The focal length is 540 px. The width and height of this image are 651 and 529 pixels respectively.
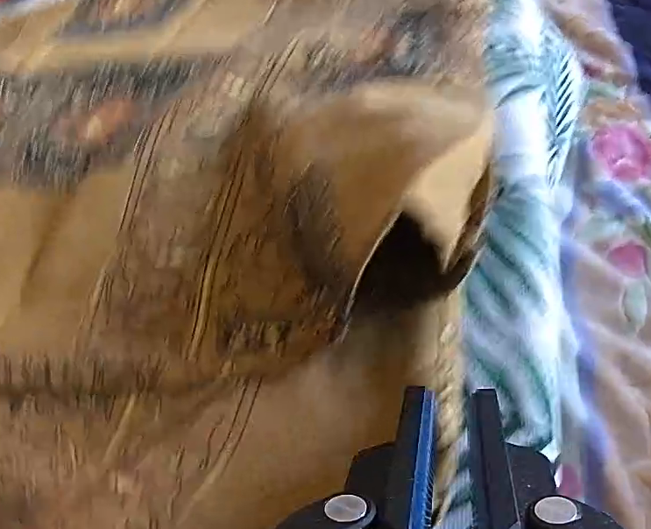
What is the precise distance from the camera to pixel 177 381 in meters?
0.172

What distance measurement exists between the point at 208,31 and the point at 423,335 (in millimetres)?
219

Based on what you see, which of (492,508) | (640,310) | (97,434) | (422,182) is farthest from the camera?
(640,310)

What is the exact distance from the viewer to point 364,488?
0.280 ft

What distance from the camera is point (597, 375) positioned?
42.3cm

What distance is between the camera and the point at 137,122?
23.8 cm

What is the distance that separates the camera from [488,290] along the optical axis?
0.175 metres

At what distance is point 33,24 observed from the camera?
33.0cm

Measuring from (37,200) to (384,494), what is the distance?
0.688 feet

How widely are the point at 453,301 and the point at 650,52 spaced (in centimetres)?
89.3

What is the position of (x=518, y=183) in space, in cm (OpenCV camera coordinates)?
(7.6, -3.3, 20.7)

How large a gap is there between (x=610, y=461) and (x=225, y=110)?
14.62 inches

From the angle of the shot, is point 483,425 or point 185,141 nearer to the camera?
point 483,425

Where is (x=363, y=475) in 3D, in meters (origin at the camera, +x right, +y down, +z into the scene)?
(0.005, 0.036, 0.089)

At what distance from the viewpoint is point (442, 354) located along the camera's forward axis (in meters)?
0.145

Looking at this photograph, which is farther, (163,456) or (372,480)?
(163,456)

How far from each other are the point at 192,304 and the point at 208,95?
0.342 ft

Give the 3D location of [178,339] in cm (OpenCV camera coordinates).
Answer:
(-5.1, 2.5, 18.0)

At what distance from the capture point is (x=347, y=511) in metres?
0.076

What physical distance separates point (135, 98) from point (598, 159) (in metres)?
0.569

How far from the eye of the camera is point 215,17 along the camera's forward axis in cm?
28.9

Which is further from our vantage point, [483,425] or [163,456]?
[163,456]

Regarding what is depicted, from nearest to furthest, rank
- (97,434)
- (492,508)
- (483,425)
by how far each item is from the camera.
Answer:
(492,508) < (483,425) < (97,434)
